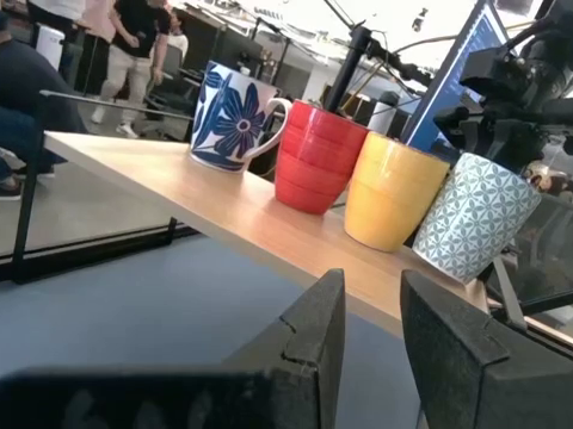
Q1. In standard pixel coordinates, does the blue-flowered mug at pixel x=230, y=116 have a larger x-coordinate than the teal-patterned mug at pixel x=475, y=215?
A1. no

Q2. Seen from the reverse side of a transparent slide of this photo, which side of the teal-patterned mug at pixel x=475, y=215 is the blue-flowered mug at pixel x=230, y=116 on: left or right?
A2. right

